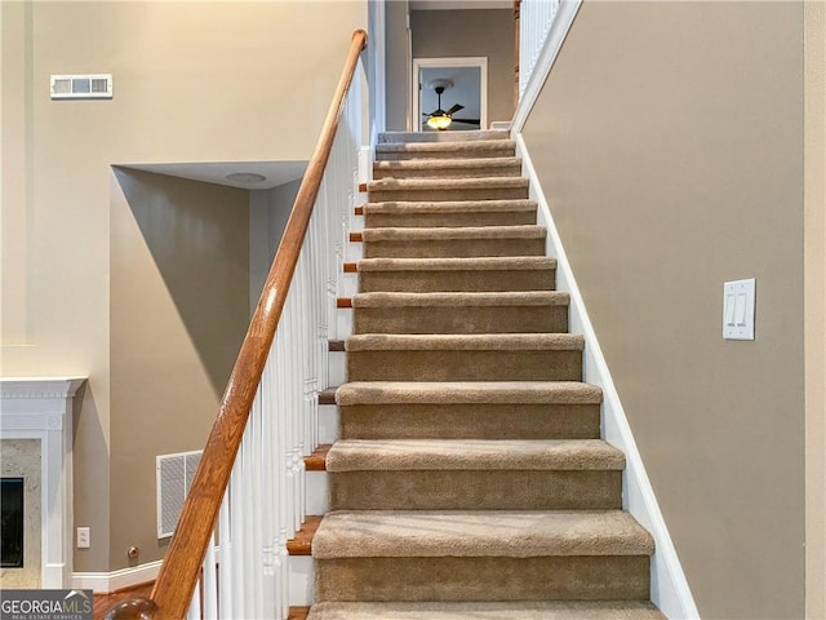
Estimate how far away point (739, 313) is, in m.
1.113
